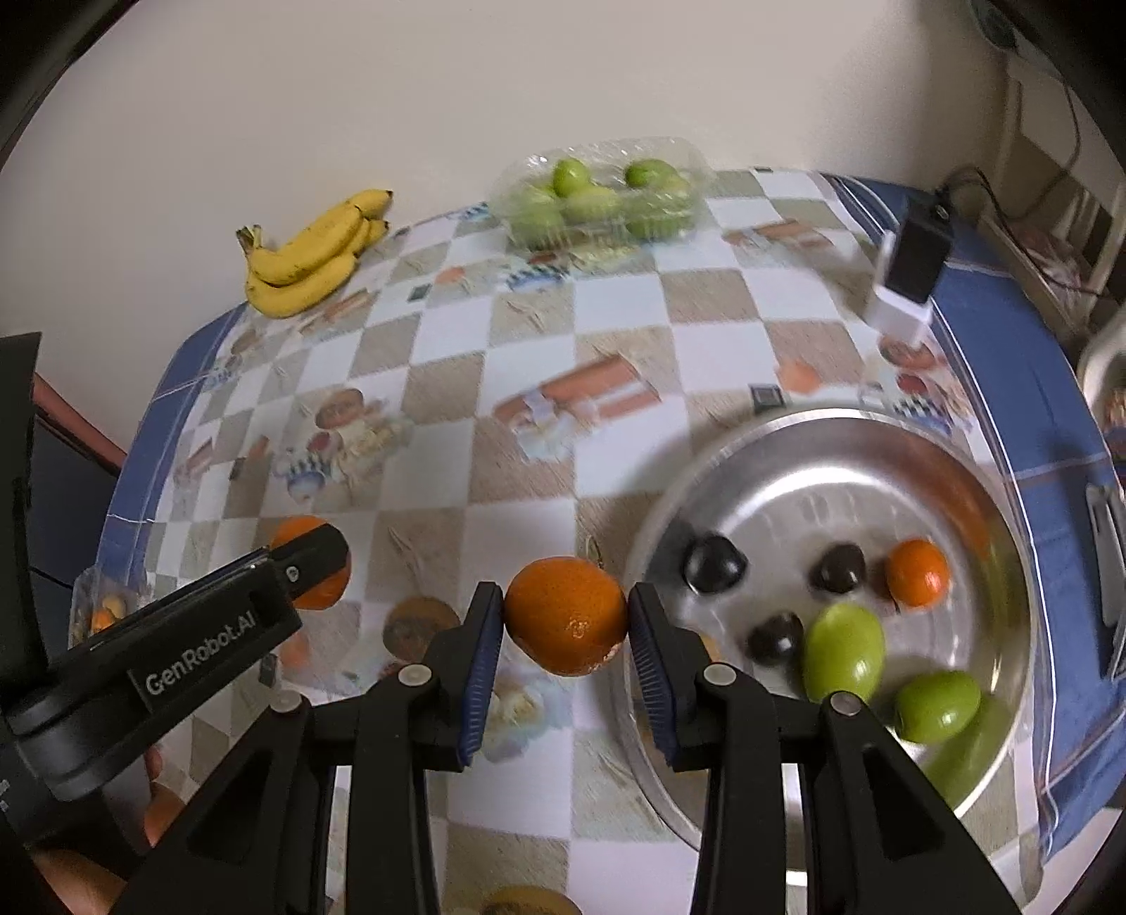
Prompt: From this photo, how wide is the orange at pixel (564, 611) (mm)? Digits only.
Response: 35

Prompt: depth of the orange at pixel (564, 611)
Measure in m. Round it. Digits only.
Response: 0.11

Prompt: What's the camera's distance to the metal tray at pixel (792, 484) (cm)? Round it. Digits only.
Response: 21

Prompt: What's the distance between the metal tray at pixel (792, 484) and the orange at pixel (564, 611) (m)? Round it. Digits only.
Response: 0.16

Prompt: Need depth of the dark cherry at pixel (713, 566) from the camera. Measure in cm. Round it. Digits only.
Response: 19

